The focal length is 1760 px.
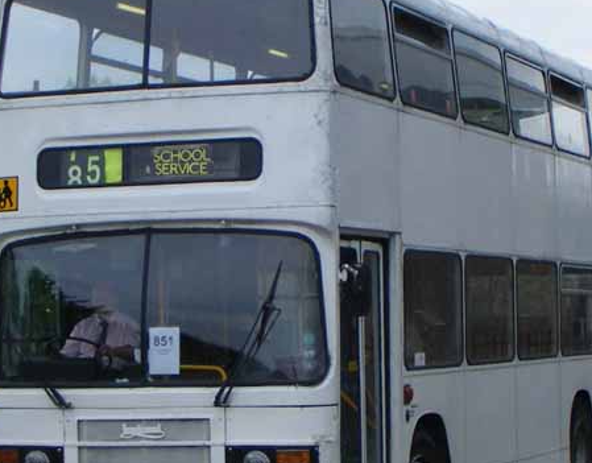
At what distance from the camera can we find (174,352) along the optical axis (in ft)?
37.5

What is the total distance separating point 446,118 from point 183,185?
3.16m

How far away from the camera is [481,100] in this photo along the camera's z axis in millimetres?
15105

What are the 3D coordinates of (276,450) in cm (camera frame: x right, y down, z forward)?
(-13, 140, 1120)

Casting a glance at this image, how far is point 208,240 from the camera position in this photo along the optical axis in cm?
1160

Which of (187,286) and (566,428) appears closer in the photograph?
(187,286)

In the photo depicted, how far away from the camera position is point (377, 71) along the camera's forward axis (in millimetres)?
12723

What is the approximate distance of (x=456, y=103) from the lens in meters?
14.4

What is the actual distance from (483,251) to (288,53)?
3798 mm

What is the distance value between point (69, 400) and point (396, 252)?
2.73m

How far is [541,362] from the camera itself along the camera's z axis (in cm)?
1666

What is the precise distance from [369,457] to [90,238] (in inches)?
97.4

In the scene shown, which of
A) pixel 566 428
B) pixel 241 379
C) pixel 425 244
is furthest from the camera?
pixel 566 428

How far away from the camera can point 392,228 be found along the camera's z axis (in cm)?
1273

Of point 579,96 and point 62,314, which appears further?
point 579,96

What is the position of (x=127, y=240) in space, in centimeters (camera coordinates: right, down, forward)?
(-113, 6, 1175)

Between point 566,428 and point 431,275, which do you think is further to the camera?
point 566,428

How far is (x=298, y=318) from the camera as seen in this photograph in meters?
11.4

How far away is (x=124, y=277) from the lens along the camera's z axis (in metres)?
11.7

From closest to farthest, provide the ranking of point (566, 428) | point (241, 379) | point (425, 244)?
point (241, 379)
point (425, 244)
point (566, 428)

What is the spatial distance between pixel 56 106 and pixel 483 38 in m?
4.81

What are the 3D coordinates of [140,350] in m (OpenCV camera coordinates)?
(-1.02, 0.78, 11.53)

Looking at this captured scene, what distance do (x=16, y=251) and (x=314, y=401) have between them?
2399 millimetres
